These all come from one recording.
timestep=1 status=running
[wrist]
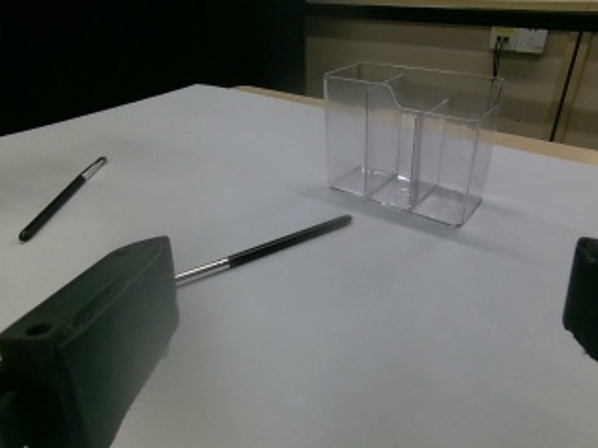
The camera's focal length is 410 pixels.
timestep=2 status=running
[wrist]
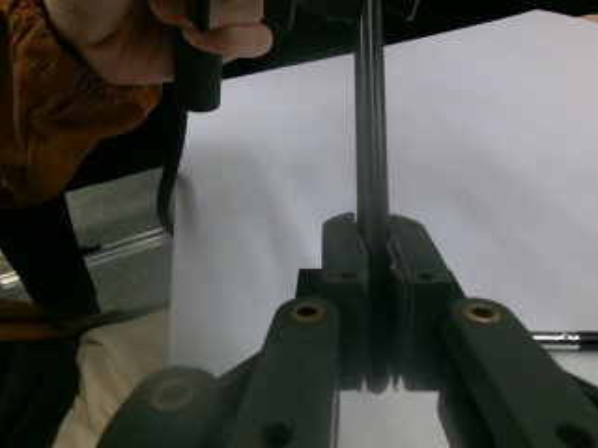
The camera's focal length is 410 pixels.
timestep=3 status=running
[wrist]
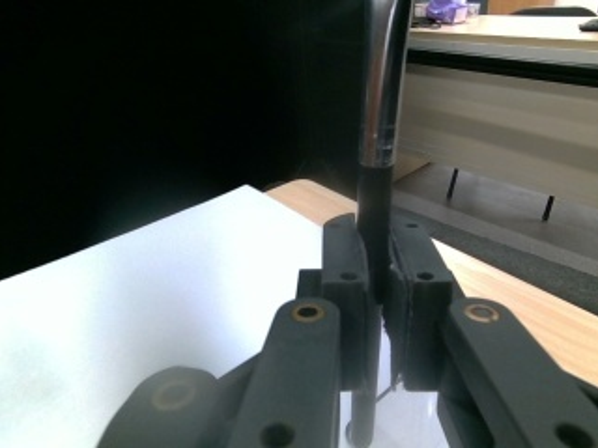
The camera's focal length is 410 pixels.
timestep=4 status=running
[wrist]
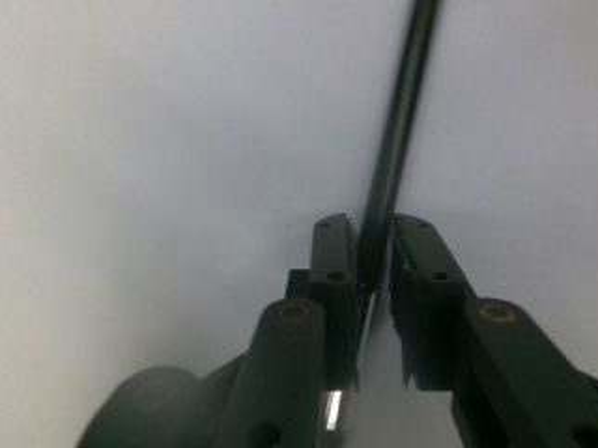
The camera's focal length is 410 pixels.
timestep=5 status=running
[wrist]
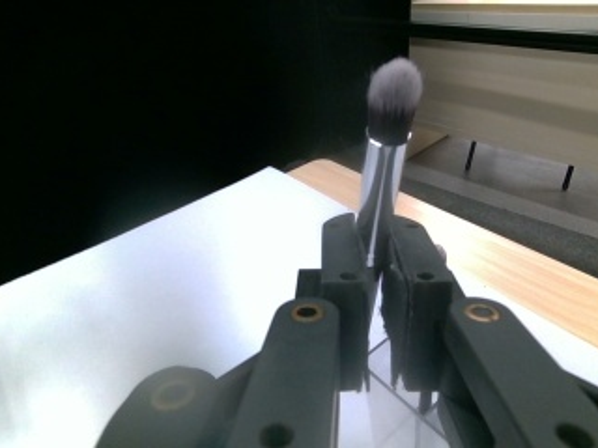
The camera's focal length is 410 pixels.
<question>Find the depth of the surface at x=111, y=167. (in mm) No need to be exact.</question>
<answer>~1016mm</answer>
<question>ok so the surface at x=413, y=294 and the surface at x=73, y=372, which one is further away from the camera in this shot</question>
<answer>the surface at x=73, y=372</answer>
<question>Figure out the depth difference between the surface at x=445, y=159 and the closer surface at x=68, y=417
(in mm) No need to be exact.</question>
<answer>~1642mm</answer>
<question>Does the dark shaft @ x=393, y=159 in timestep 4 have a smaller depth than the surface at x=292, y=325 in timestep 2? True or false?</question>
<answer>false</answer>
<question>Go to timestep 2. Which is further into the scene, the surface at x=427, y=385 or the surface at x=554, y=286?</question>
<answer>the surface at x=554, y=286</answer>
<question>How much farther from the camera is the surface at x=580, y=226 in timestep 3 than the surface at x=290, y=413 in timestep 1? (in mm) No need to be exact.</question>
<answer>1357mm</answer>
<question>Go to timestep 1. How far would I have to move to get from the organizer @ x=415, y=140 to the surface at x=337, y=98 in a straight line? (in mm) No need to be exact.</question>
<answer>~73mm</answer>
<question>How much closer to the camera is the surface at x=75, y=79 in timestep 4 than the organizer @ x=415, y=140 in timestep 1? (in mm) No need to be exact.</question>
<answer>174mm</answer>
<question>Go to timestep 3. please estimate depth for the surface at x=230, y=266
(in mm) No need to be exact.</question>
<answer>~446mm</answer>
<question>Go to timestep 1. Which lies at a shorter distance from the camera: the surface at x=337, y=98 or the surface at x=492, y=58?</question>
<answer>the surface at x=337, y=98</answer>
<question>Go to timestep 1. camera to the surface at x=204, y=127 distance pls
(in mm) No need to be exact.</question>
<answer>~531mm</answer>
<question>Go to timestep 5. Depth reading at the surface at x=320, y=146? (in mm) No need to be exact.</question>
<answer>~1254mm</answer>
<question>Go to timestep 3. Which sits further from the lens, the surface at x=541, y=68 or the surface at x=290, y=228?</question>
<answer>the surface at x=541, y=68</answer>
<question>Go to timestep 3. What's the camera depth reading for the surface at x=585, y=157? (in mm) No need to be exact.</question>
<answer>~1161mm</answer>
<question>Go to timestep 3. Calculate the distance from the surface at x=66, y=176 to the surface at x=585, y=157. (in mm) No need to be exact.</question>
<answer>~1345mm</answer>
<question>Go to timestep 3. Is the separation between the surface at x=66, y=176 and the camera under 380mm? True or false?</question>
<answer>false</answer>
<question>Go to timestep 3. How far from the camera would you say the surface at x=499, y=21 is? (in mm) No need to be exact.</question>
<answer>~1452mm</answer>
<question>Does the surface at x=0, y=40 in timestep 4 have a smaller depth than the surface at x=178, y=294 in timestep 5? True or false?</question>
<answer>true</answer>
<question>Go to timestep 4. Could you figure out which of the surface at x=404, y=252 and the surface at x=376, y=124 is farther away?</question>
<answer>the surface at x=376, y=124</answer>
